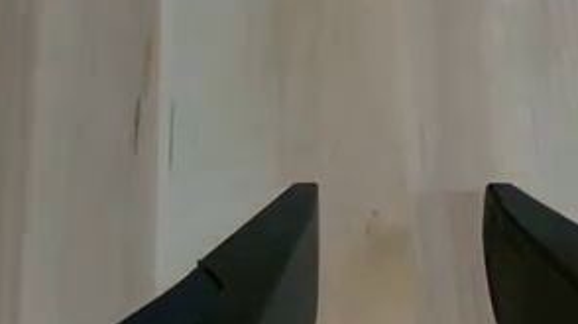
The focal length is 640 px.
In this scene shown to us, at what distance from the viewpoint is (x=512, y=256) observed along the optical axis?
0.09 metres

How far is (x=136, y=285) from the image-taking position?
229 millimetres

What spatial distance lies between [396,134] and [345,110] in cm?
2.1

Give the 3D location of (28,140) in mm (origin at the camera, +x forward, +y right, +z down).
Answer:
(237, -91, -8)

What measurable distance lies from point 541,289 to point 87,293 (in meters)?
0.18

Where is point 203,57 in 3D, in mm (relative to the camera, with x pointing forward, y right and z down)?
(242, -31, -39)

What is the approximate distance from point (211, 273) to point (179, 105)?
16.9cm

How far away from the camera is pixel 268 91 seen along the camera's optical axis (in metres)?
0.24

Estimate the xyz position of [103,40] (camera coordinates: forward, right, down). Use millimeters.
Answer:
(243, -68, -46)

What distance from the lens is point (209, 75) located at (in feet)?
0.79

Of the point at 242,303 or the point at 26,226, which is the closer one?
the point at 242,303

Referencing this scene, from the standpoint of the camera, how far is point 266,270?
7.7 centimetres

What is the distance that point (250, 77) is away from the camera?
24.1cm

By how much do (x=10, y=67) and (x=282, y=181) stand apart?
4.19 inches

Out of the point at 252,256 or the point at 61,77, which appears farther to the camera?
the point at 61,77

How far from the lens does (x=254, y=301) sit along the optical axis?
69 millimetres

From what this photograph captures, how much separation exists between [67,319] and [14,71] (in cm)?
9.0

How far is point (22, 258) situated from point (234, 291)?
0.18 m

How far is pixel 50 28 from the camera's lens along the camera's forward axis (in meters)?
0.24

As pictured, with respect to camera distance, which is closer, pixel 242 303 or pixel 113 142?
pixel 242 303

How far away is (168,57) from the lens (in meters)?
0.24
